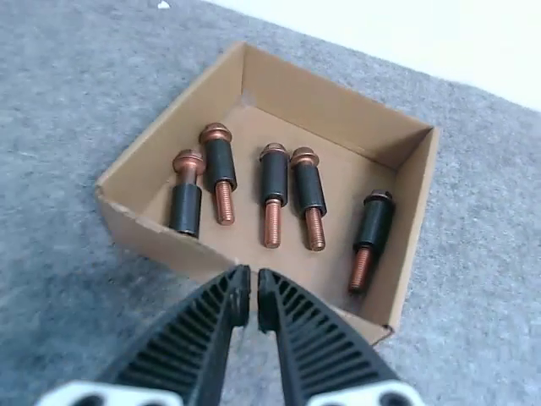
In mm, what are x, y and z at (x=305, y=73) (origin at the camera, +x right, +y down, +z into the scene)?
(18, -91, 268)

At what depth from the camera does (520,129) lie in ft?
1.243

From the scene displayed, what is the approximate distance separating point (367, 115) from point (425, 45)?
0.172m

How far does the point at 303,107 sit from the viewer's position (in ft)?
0.953

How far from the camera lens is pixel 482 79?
1.323ft

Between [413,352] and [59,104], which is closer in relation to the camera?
[413,352]

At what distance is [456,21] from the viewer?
14.40 inches

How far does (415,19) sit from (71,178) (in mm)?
335

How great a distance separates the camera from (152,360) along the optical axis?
84 mm

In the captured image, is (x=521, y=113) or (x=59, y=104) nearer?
(x=59, y=104)

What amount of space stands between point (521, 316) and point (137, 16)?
1.288 ft

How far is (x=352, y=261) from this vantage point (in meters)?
0.245

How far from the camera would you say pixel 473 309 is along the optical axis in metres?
0.246

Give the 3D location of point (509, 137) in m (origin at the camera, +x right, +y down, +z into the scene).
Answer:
(0.219, -0.063, 0.366)

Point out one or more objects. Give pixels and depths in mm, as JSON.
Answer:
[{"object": "cardboard box", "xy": [338, 98], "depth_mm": 272}]

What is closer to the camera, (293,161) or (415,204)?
(415,204)

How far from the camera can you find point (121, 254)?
0.218m

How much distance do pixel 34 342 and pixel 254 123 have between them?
200 millimetres
